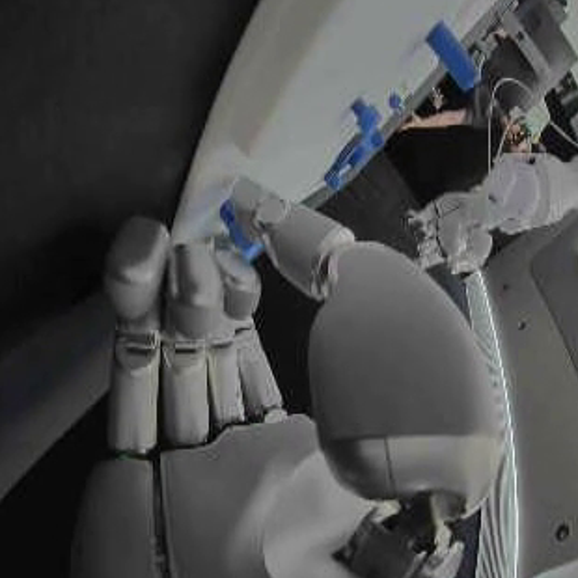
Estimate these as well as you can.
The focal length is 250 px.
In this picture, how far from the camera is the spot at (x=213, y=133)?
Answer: It's roughly 7.6 centimeters from the lens.
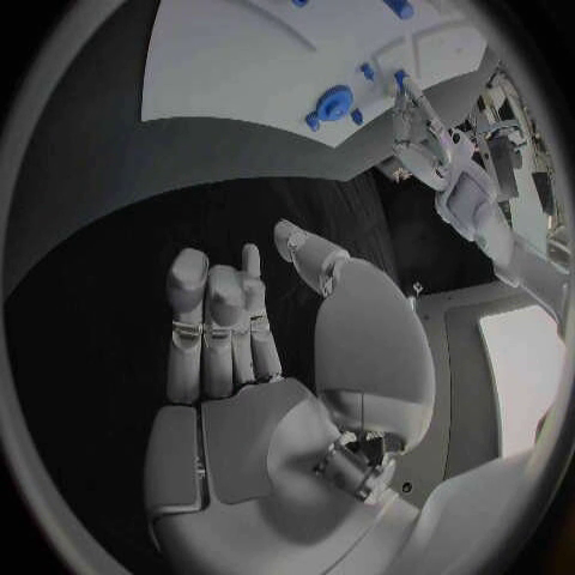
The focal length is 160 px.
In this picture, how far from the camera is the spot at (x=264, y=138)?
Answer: It's roughly 22.5 centimeters from the lens.
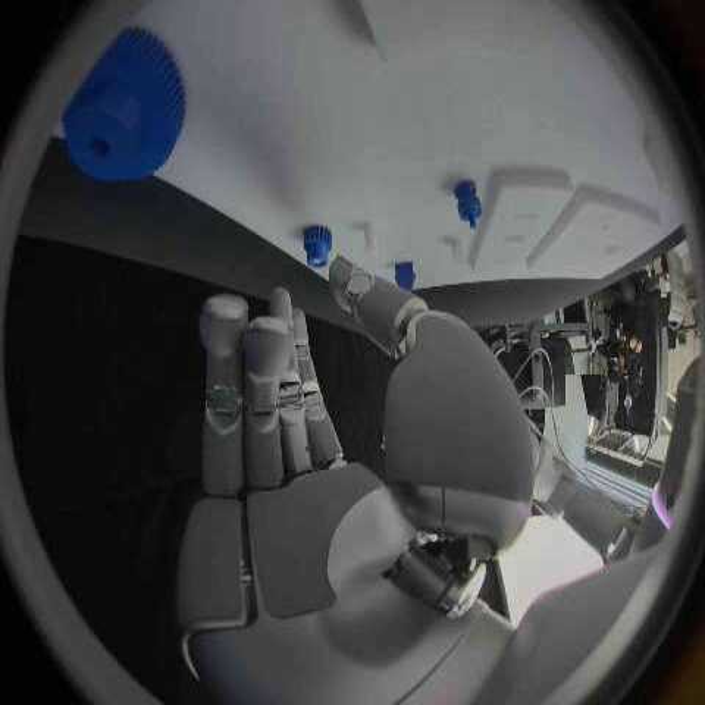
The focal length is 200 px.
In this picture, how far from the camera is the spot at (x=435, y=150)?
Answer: It's roughly 7.1 centimeters from the lens.
